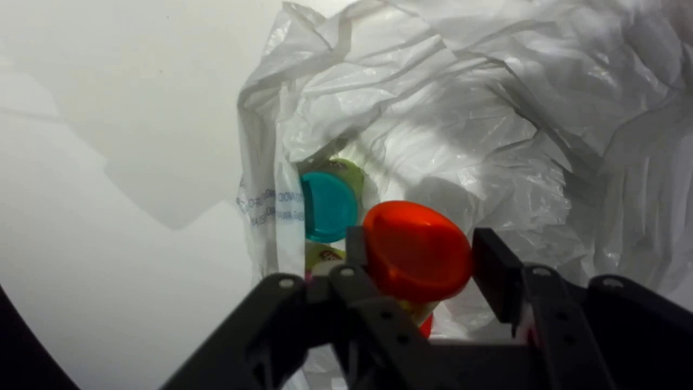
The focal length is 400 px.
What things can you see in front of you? A plastic bag, small lidded tubs and black gripper fingers
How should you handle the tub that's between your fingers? Keep a steady, gentle grip on its sides and lift it clear so it doesn't snag on the bag.
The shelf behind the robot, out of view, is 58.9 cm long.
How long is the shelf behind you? 58.9 cm
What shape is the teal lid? Round
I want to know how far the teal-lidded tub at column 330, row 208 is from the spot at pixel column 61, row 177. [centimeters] 29.0
